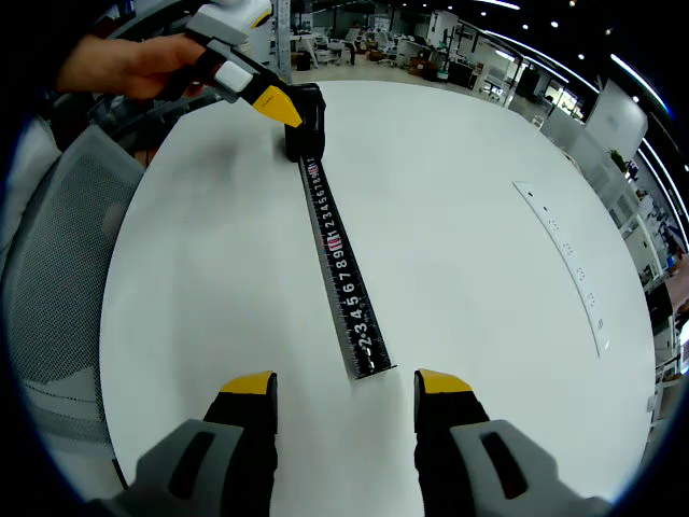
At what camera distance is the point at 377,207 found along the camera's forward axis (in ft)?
0.71

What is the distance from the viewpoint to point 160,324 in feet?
0.47

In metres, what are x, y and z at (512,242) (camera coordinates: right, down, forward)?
(0.190, -0.026, 0.214)

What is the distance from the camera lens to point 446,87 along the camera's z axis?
282.6 centimetres

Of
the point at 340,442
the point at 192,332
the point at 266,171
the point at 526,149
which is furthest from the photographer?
the point at 526,149

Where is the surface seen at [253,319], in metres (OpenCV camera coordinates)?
(-0.071, 0.040, 0.156)

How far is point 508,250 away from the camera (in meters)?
0.21

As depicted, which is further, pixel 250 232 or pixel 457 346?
pixel 250 232

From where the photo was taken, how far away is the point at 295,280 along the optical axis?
0.17 metres

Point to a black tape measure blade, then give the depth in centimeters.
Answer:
[339, 270], 16.5 centimeters

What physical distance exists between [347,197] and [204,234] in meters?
0.15

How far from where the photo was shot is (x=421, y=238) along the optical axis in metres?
0.20

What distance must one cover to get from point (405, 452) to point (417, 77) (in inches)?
188.11

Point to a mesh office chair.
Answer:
(54, 284)

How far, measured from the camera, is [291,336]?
0.501 feet

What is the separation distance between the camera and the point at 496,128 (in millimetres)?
398

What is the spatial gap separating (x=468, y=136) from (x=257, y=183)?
1.235 ft

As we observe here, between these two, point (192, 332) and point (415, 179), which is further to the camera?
point (415, 179)

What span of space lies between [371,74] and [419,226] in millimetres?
3947
